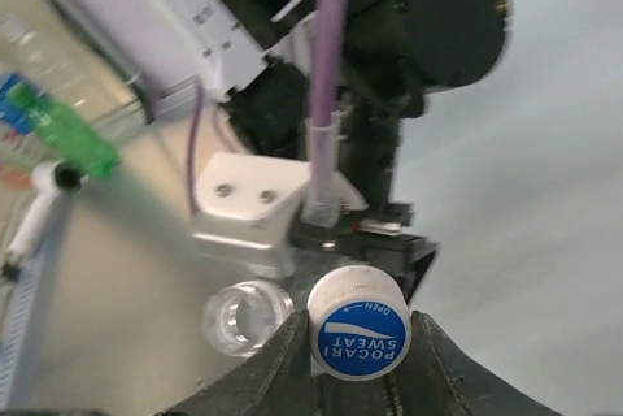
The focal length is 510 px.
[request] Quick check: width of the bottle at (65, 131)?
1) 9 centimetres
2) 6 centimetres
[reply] 2)
